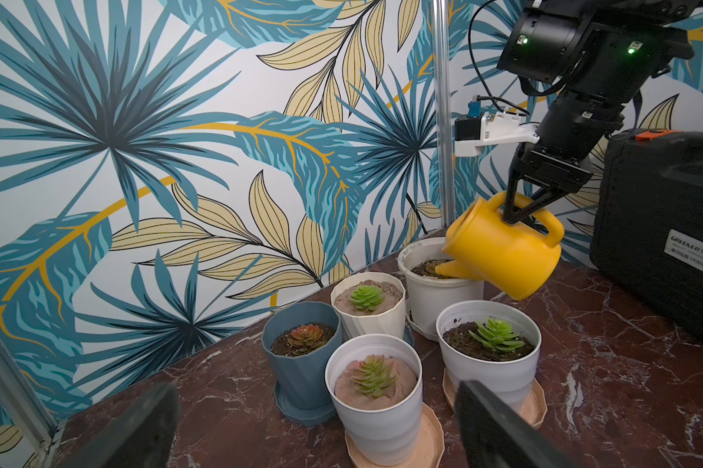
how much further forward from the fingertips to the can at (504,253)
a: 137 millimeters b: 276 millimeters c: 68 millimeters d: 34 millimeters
b
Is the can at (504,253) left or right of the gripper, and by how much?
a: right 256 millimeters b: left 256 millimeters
a
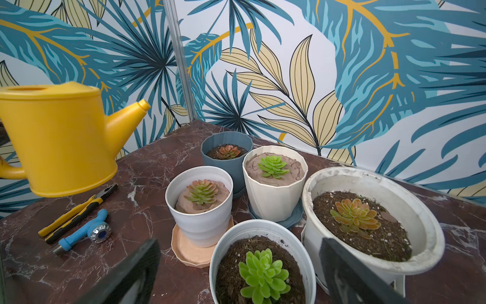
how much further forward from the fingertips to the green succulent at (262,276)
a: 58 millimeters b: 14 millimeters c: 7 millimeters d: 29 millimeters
a
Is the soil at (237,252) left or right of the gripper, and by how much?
left 4 millimeters
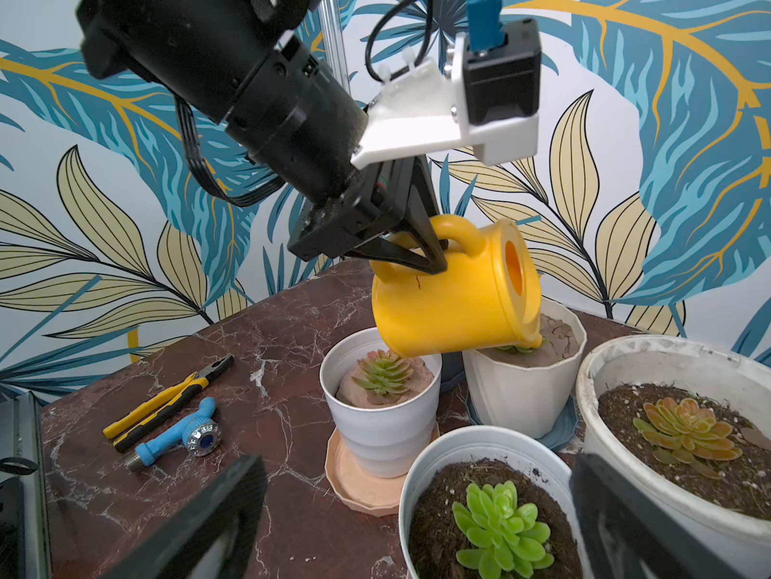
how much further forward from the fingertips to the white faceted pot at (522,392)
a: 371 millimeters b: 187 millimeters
b
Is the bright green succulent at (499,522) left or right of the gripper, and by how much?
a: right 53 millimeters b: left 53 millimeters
a
